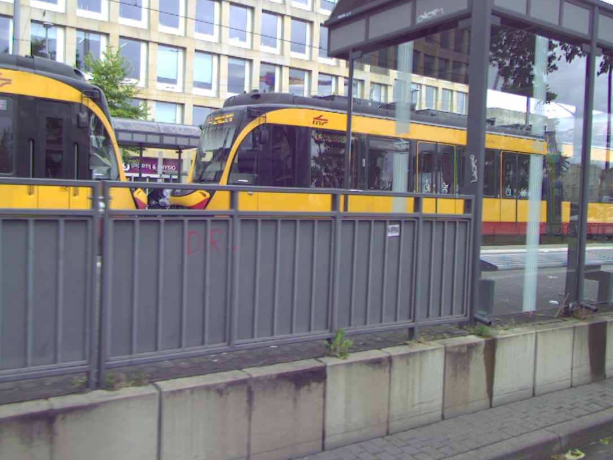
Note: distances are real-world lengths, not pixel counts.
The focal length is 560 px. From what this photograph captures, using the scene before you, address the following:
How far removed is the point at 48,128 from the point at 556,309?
34.3ft

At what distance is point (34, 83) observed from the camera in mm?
9352

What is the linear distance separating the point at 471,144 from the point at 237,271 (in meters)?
2.04

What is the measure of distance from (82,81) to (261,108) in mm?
3981

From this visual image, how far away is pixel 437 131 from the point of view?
15619 mm

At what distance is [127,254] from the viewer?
263cm

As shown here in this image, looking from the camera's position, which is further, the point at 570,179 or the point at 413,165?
the point at 413,165

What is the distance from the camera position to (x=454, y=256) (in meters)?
4.09

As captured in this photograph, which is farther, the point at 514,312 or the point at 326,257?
the point at 514,312

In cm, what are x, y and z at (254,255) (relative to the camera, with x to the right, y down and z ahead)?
(-29, 13, 307)

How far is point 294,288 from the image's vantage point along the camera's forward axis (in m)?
3.29

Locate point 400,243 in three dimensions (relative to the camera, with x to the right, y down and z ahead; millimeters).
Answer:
(607, 87, 3750)

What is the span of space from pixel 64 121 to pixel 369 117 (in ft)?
24.4

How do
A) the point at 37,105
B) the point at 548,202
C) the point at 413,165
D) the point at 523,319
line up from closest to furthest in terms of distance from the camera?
the point at 523,319 → the point at 37,105 → the point at 413,165 → the point at 548,202

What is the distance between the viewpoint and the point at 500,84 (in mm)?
7086

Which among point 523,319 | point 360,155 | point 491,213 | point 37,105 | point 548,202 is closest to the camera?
point 523,319

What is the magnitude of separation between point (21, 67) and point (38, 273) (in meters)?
8.24

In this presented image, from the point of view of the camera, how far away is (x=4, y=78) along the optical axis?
29.6 feet

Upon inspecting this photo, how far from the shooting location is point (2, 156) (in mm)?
11185

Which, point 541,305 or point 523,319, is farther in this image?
point 541,305

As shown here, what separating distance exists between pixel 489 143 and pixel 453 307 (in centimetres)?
1396

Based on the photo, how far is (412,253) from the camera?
383cm

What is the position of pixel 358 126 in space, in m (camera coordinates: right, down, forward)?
(1.25, -2.46, 13.89)
